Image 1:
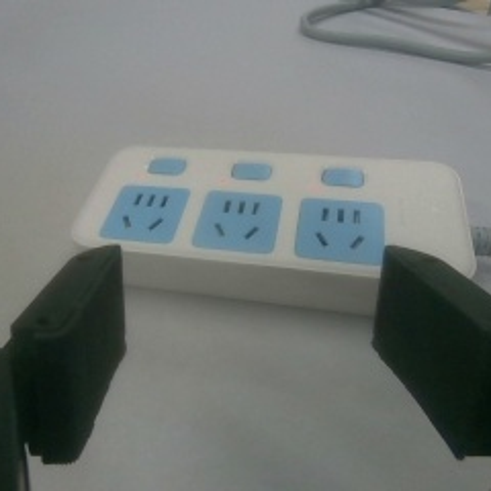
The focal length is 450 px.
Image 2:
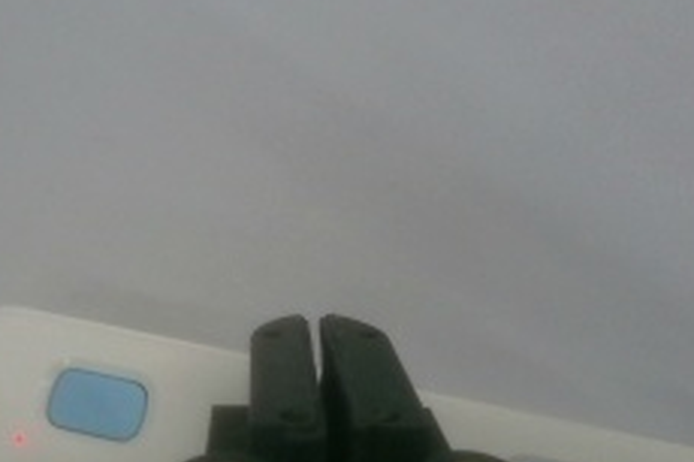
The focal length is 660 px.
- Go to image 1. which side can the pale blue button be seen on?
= right
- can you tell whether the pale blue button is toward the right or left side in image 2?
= left
